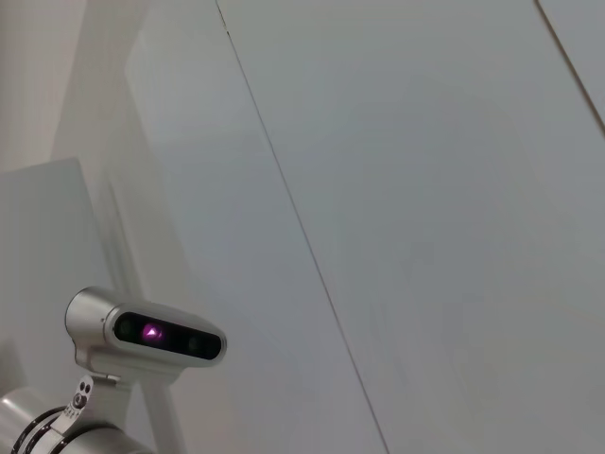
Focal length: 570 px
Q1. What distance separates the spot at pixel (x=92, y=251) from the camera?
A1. ~144.2 centimetres

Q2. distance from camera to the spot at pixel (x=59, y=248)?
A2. ~142.5 centimetres

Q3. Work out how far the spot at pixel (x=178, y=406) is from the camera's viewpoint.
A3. ~124.6 centimetres

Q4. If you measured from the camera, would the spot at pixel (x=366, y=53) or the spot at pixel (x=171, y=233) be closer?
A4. The spot at pixel (x=366, y=53)

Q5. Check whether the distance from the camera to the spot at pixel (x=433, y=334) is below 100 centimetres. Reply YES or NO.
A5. YES

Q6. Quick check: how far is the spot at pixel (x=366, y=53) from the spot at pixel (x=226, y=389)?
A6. ~66.2 centimetres

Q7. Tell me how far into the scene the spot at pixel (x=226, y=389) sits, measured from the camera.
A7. ~101.3 centimetres

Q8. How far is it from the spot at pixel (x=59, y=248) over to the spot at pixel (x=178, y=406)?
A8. ~50.7 centimetres

